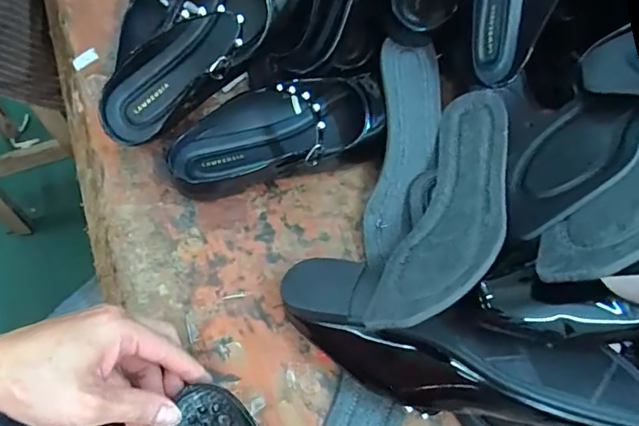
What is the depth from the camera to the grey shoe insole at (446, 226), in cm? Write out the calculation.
Edge pixels: (500, 92), (407, 328)
Actual span parallel to the image plane ≈ 18.5 cm
Span in pixels = √((500 − 407)² + (328 − 92)²) = 254 px
Focal length ≈ 500 px
Distance from the camera = focal length × actual span ÷ span in pixels = 500 × 18.5 ÷ 254 = 36.4 cm
